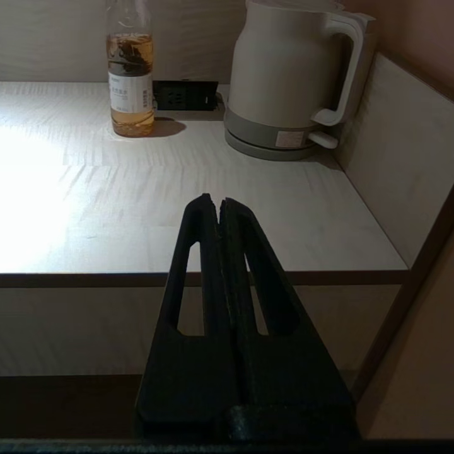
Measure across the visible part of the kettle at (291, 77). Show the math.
Physical size ~ 16.8 cm
Edges: (232, 63), (360, 95)
Size in the image = sqrt((360 - 232)**2 + (95 - 63)**2) = 132 px
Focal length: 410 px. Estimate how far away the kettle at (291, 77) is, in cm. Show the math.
Depth = focal length * physical size / size in the image = 410 * 16.8 / 132 = 52.2 cm
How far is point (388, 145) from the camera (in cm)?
43.5
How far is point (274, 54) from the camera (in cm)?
48.6
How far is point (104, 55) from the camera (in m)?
0.750
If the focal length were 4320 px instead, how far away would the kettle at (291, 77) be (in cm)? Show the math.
Depth = focal length * physical size / size in the image = 4320 * 16.8 / 132 = 549.8 cm
